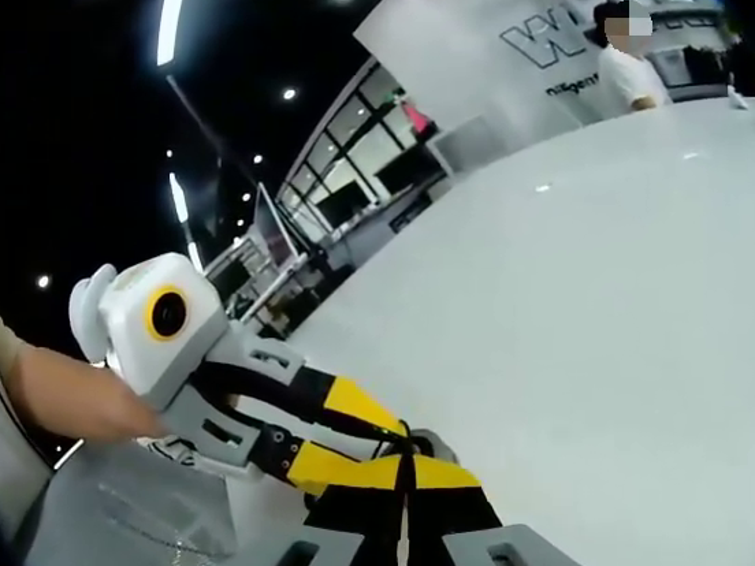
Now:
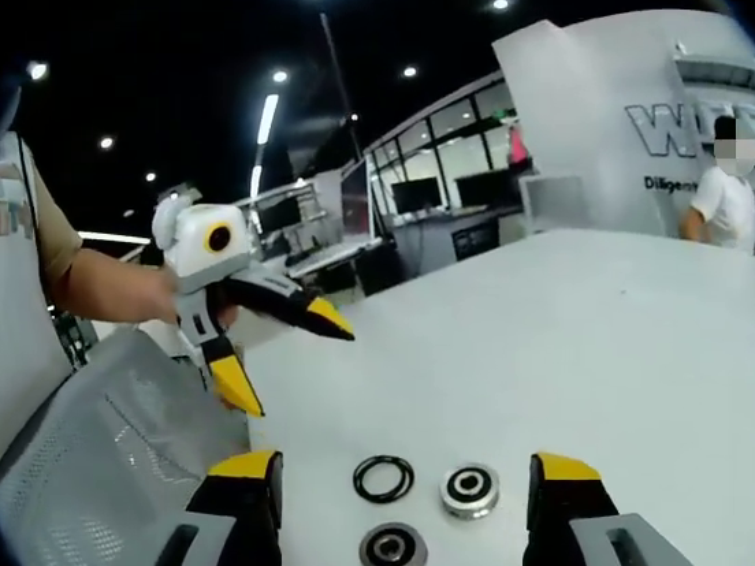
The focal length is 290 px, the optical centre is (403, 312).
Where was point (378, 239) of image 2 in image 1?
[303, 255]
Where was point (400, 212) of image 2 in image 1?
[335, 227]
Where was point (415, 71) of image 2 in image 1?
[294, 92]
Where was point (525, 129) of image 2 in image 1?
[416, 97]
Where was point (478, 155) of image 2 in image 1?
[386, 143]
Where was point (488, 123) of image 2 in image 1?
[384, 109]
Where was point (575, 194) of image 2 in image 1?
[485, 135]
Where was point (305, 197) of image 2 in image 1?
[248, 254]
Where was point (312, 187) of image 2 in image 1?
[251, 242]
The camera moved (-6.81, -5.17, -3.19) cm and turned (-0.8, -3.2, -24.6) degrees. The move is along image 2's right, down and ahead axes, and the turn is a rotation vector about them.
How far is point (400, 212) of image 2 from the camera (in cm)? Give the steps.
In image 1: (335, 227)
Lens distortion: small
Corrected for the turn = (335, 227) rotated by (0.8, 3.2, 24.6) degrees = (393, 206)
Shift in x = 393 − 400 = -7 px, too small to triangulate
Estimated depth ≈ 253.5 cm
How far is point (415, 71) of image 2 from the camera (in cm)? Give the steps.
In image 1: (294, 92)
Lens distortion: too large to triangulate
Estimated depth ≈ 251.6 cm
